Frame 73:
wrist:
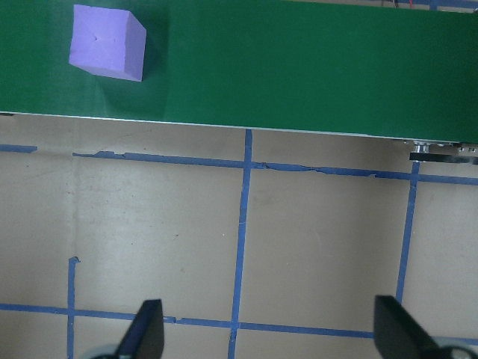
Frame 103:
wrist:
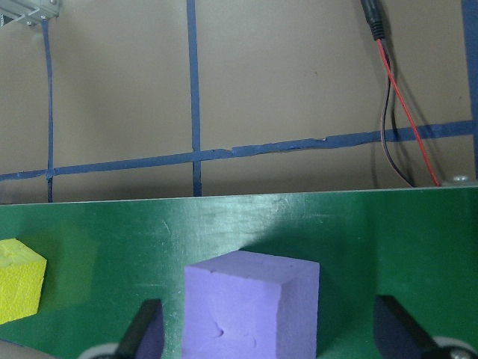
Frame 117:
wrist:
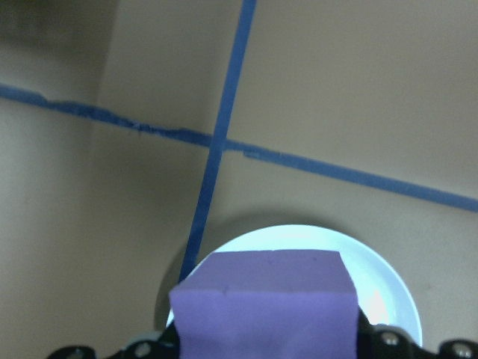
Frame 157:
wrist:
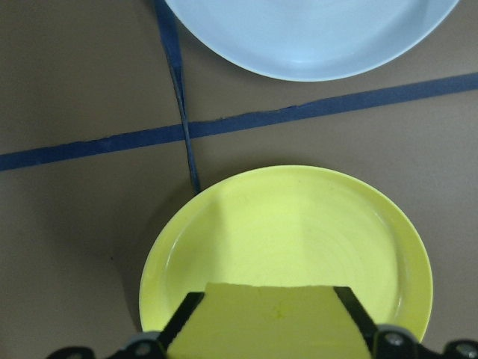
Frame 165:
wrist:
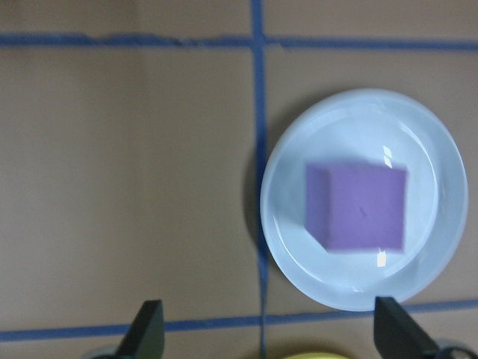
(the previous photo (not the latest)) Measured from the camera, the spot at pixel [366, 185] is 21.5 centimetres away.
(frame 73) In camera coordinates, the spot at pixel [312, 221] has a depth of 50.8 centimetres.
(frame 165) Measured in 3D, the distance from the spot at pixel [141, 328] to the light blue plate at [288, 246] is 21.0 centimetres.
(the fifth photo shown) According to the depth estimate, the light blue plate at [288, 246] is 31.6 centimetres from the camera.
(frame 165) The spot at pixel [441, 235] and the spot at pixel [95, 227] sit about 32.0 centimetres from each other.
